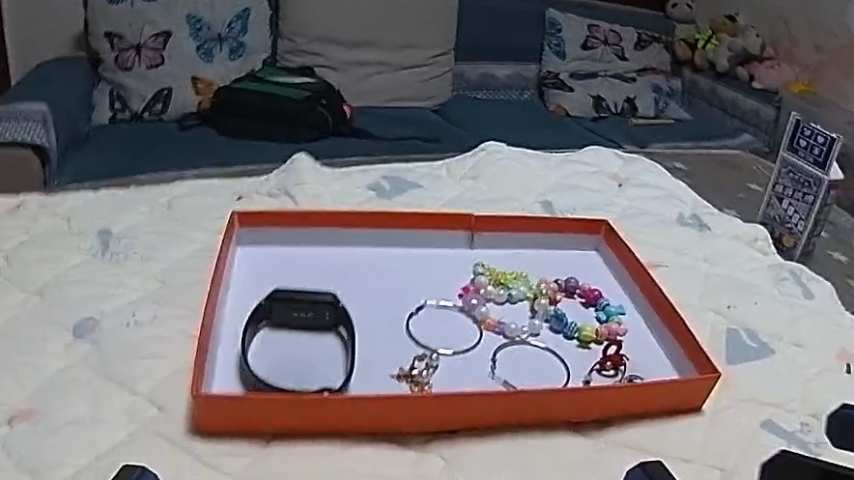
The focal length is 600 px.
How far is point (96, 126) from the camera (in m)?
1.604
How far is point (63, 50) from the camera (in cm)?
173.8
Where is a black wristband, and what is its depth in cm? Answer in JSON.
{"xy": [288, 308], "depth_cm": 36.0}
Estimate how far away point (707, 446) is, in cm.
30.4
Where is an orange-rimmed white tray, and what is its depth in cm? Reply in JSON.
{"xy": [384, 260], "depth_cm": 44.0}
